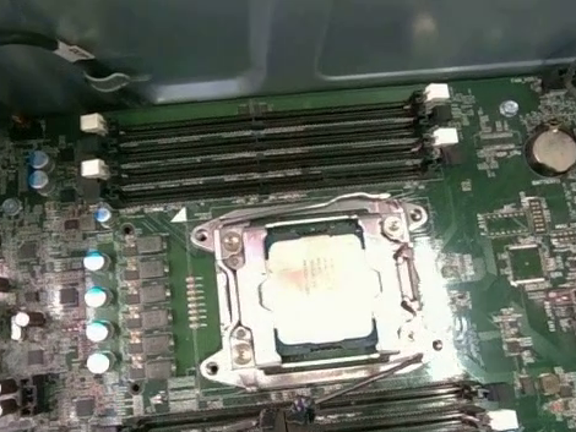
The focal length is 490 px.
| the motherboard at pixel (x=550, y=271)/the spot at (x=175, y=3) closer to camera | The spot at (x=175, y=3) |
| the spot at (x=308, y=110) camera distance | 22.4 cm |
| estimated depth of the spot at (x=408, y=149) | 22.2 cm |
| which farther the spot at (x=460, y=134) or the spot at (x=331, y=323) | The spot at (x=460, y=134) |
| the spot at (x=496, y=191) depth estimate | 22.6 cm |
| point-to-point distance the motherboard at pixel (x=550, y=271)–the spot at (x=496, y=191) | 4.2 cm |
